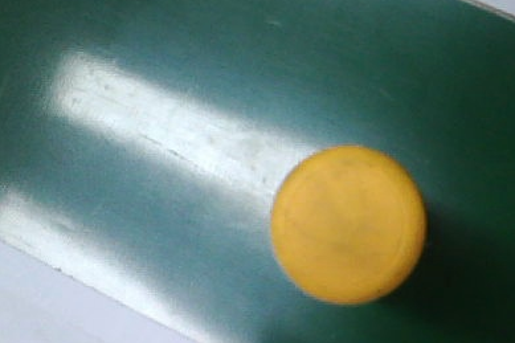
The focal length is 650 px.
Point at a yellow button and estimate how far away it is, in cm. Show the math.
Pixel: (350, 221)
Edges: (348, 146), (348, 303)
Size in the image = 303 - 146 = 157 px
Physical size: about 3.6 cm
Depth = focal length * physical size / size in the image = 650 * 3.6 / 157 = 14.9 cm
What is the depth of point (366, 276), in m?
0.147
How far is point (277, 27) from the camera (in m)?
0.237
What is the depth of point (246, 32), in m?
0.239
